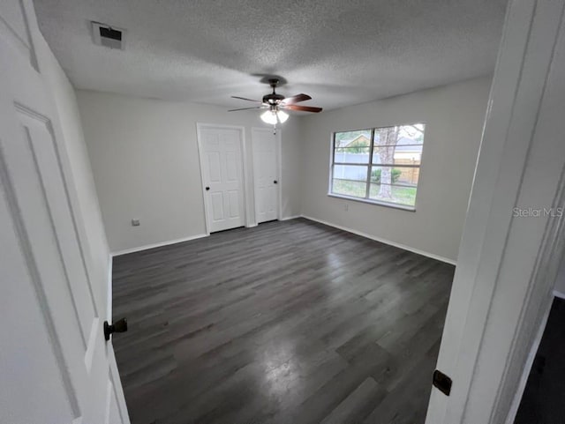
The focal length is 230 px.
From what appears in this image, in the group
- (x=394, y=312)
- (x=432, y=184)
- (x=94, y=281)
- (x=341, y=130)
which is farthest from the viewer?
(x=341, y=130)

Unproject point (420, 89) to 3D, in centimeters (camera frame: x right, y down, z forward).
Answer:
(192, -170, 313)

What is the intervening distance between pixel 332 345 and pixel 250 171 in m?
3.62

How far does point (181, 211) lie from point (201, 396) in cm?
316

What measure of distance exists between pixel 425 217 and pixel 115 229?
478 centimetres

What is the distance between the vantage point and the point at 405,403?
1.43 metres

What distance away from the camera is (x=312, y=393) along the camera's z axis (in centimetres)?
150

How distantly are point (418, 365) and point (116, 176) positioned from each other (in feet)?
14.0

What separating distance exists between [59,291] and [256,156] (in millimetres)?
4458

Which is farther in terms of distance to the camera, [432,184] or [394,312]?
[432,184]

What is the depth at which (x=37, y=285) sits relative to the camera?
1.31 feet

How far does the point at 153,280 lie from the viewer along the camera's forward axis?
2.86 m

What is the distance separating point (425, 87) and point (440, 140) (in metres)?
0.74

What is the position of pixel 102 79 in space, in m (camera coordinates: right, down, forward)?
(-2.09, -1.54, 2.63)

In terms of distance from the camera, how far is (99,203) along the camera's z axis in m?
3.31

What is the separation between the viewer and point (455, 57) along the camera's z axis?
2127mm

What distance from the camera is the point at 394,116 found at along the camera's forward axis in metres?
3.54

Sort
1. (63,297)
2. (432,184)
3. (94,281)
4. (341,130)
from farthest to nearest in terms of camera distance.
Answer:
(341,130)
(432,184)
(94,281)
(63,297)

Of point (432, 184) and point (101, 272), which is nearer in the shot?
point (101, 272)

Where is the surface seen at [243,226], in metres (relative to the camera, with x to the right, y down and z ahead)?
(-0.85, 0.31, 4.91)

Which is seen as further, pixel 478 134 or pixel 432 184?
pixel 432 184

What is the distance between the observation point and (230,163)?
14.7 feet

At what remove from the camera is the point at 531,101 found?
413 millimetres
